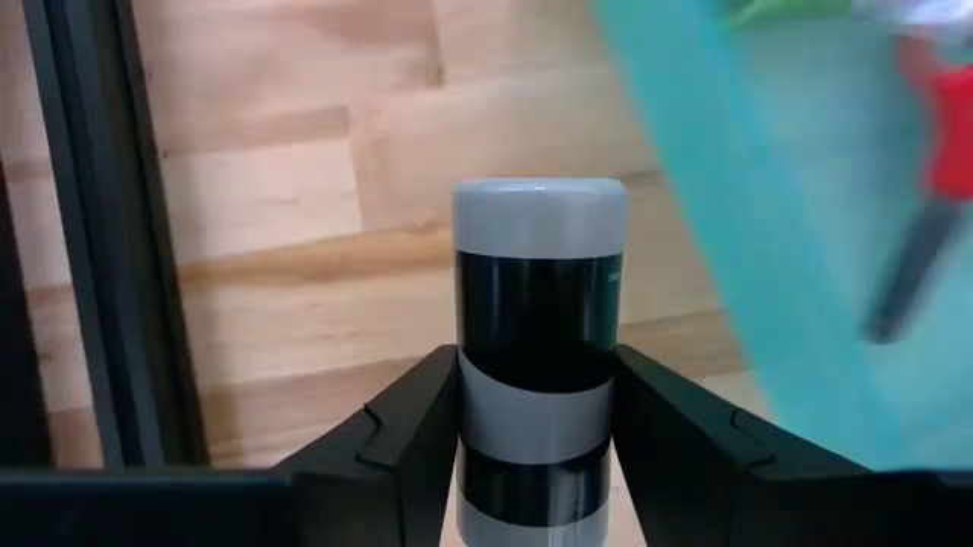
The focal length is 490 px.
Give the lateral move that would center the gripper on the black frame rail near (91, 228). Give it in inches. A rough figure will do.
5 to the left
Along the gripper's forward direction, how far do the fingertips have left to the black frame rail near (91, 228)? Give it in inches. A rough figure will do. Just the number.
2
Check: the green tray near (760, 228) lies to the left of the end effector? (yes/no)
no
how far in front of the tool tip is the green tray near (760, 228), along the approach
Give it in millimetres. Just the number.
62
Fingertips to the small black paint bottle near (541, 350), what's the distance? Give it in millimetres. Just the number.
26
